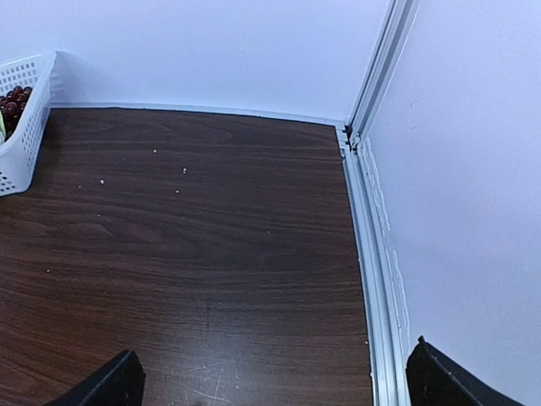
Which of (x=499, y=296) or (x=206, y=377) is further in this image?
(x=206, y=377)

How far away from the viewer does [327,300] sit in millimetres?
313

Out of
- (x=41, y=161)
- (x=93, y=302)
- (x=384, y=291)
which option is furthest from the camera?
(x=41, y=161)

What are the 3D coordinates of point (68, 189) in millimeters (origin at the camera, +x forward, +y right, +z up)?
(352, -265, 17)

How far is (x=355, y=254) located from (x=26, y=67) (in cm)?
58.7

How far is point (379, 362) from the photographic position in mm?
274

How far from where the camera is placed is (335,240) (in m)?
0.36

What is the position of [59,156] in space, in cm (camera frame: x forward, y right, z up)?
(38.6, -31.1, 6.8)

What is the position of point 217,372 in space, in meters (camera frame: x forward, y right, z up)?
(0.256, -0.048, -0.155)

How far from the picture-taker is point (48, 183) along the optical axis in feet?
1.16

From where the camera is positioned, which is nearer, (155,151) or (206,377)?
(206,377)

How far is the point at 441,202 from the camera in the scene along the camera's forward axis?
295 millimetres

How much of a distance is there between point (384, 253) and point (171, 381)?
29.1 cm

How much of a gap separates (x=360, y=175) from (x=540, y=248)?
0.30 m

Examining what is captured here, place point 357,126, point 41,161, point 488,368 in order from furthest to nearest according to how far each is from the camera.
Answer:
point 357,126, point 41,161, point 488,368

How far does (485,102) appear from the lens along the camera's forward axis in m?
0.23

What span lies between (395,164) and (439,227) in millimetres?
133

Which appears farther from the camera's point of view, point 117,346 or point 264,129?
point 264,129

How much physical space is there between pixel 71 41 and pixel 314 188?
1.474ft

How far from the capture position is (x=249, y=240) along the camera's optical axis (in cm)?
34.6

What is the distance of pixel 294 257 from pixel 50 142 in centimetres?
40.6

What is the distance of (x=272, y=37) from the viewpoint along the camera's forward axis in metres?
0.41

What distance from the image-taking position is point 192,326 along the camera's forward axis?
0.28m
